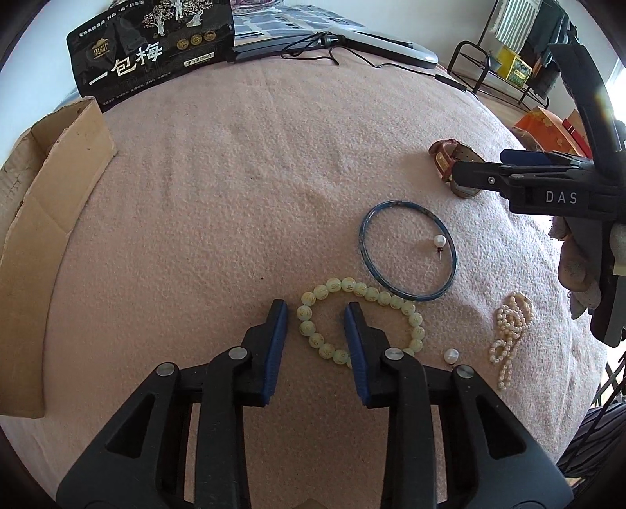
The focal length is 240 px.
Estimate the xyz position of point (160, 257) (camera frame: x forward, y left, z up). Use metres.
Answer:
(0.121, 0.090, -0.006)

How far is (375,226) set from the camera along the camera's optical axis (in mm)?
147

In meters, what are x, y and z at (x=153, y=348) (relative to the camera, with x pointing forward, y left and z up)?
(0.098, 0.084, -0.054)

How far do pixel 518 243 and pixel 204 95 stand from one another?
0.351 meters

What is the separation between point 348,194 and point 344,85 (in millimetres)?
178

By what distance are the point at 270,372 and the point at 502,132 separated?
1.429ft

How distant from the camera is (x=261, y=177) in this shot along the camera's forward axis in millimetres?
155

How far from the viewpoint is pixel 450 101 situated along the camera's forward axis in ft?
0.917

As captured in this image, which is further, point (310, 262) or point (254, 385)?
point (310, 262)

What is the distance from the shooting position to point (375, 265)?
135mm

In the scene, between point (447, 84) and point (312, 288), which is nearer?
point (312, 288)

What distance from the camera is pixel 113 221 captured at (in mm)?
128

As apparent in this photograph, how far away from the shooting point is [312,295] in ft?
0.396

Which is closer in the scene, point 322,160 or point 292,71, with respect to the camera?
point 322,160

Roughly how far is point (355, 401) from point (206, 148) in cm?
19.7

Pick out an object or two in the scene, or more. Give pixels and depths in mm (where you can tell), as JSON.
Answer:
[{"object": "pink blanket", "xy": [234, 195], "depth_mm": 147}, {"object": "watch", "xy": [444, 155], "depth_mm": 173}, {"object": "pearl earring", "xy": [439, 242], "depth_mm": 143}, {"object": "blue bangle", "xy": [366, 250]}, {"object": "pale green bead bracelet", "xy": [395, 300]}, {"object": "cardboard box", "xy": [47, 219]}]

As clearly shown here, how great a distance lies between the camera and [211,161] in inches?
6.27

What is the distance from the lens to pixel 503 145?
24.6 cm
